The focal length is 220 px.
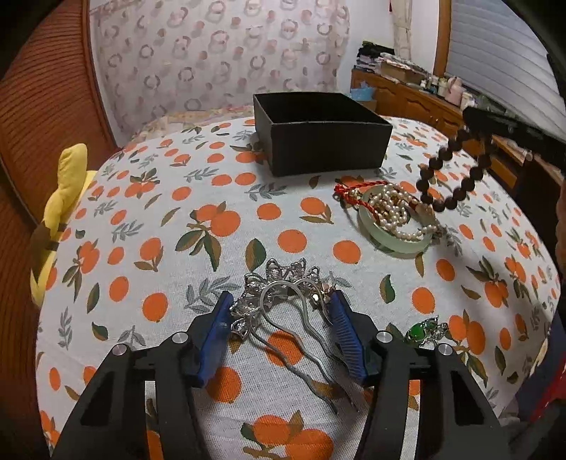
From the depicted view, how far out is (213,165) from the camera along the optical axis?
224 mm

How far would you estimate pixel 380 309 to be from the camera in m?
0.124

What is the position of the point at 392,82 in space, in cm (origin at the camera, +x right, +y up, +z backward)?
(90.0, 130.6, -126.6)

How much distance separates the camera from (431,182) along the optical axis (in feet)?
0.714

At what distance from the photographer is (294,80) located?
5.449 ft

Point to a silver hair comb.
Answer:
(283, 293)

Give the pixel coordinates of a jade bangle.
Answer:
[396,226]

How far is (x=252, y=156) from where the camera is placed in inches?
9.21

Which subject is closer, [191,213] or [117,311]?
[117,311]

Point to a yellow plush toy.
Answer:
[59, 212]

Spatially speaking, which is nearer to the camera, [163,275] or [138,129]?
[163,275]

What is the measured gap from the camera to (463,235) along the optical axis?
16.5 cm

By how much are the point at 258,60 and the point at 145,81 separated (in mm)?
1034

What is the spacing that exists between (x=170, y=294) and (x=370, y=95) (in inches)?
82.67

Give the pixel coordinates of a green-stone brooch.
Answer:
[422, 331]

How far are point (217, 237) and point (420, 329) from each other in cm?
15.3

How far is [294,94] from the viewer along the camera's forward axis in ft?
0.810

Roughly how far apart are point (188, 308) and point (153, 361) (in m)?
0.063

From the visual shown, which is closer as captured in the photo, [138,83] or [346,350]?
[346,350]

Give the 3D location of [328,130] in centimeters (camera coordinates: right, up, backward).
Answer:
(4.2, 10.0, -17.6)

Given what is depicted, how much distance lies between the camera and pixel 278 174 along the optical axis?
205 mm

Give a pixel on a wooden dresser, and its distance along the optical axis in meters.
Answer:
(424,103), 1.070 meters
